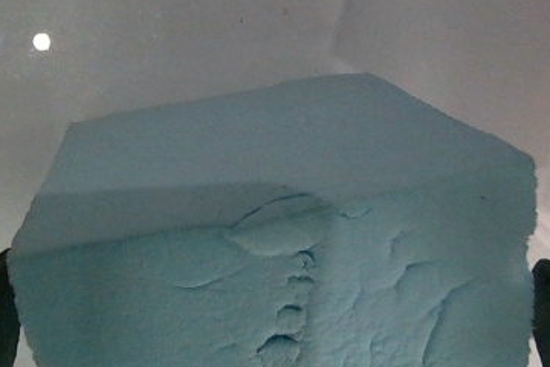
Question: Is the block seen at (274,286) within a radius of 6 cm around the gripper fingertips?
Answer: Yes.

